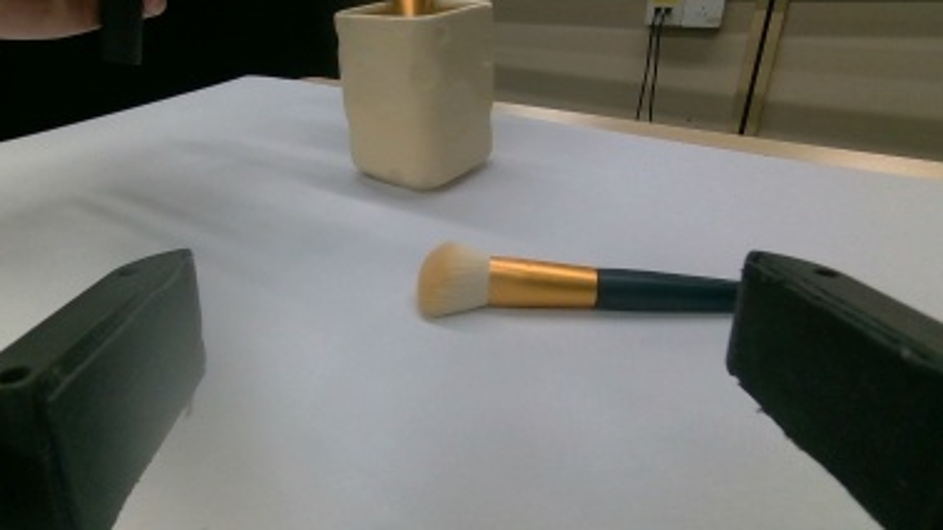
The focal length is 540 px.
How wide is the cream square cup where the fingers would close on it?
Around 9.5 cm.

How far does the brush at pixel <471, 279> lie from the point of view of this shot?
Around 23.3 cm.

